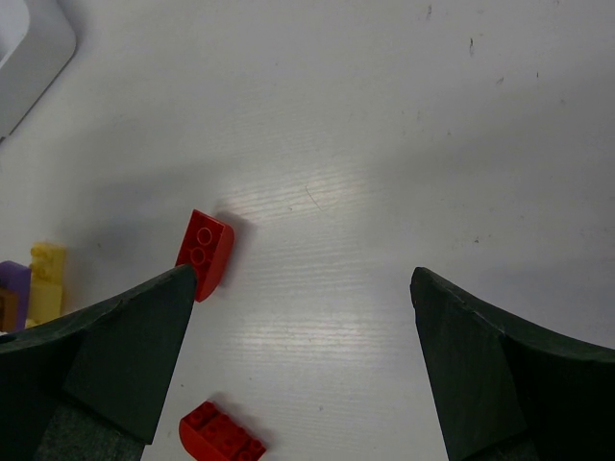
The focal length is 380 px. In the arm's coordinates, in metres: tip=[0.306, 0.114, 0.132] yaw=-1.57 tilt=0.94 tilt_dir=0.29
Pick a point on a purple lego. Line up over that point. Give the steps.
Purple lego: pixel (13, 274)
Where the gripper would land: (373, 256)
Gap right in the image ≈ -0.301 m
Gap up in the image ≈ -0.020 m
Image right, in the arm's axes = (cos(yaw), sin(yaw)) = (cos(-1.57), sin(-1.57)) = (0.001, -1.000)
Image up, in the arm's axes = (-sin(yaw), cos(yaw)) = (1.000, 0.001)
Move = gap right · image right + gap up · image up = -0.301 · (0.001, -1.000) + (-0.020) · (1.000, 0.001) = (-0.020, 0.301) m
Goal = tip + move = (0.306, 0.114) + (-0.020, 0.301) = (0.286, 0.415) m
Length of the move = √((-0.020)² + 0.301²) = 0.302 m
Lined up before the move (within 0.02 m)? 0.302 ≥ 0.02, so no
